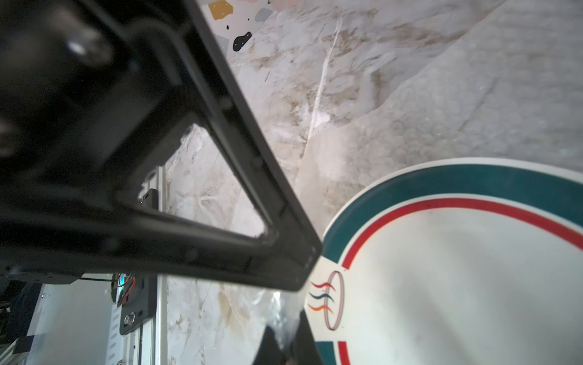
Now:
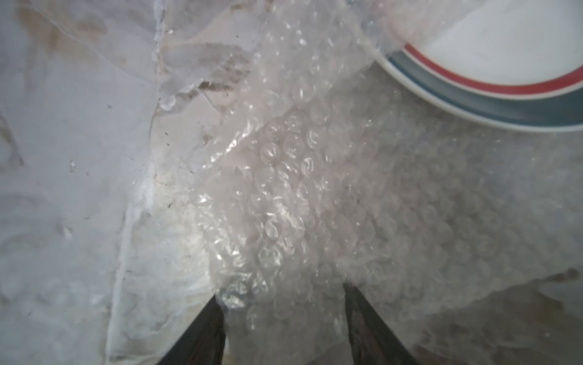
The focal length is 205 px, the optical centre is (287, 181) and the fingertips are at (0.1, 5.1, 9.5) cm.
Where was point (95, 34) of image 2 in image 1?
[245, 319]
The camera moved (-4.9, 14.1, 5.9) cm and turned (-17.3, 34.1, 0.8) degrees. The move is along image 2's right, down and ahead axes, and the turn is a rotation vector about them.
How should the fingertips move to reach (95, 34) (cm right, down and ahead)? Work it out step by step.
In image 1: (245, 319)
Lens distortion: small, but non-square pixels can throw off triangulation
Depth ≈ 10.9 cm
Right of the camera ≈ -10.3 cm
Down from the camera ≈ -7.3 cm
Offset = (right, down, depth) - fingertips = (-10.3, -7.3, 10.9) - (0.1, 5.1, 9.5) = (-10.4, -12.4, 1.4) cm
Is that point where the fingertips would close? no
